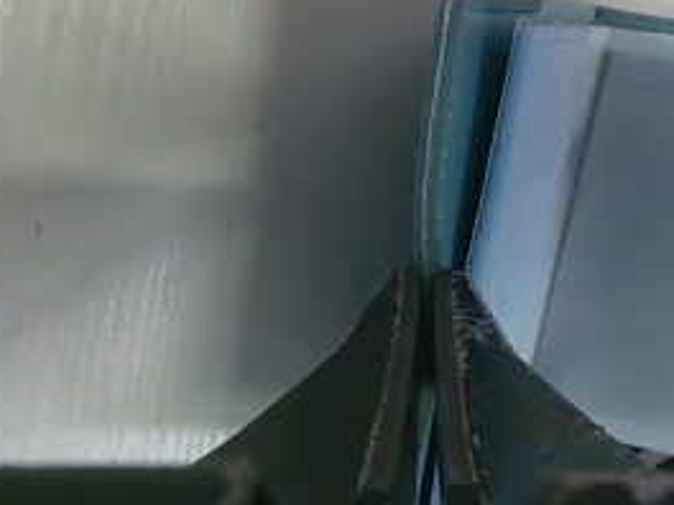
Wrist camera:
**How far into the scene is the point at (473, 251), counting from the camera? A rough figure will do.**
150 mm.

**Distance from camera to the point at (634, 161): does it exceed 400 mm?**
Nope.

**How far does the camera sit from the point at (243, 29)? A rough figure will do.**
147 mm.

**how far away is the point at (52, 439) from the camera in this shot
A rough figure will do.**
148 mm.

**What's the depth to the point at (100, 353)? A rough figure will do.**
149 mm.

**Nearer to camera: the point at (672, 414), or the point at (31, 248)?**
The point at (31, 248).

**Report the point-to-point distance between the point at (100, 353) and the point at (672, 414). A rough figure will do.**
92 mm.

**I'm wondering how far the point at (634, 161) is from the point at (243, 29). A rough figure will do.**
63 mm.

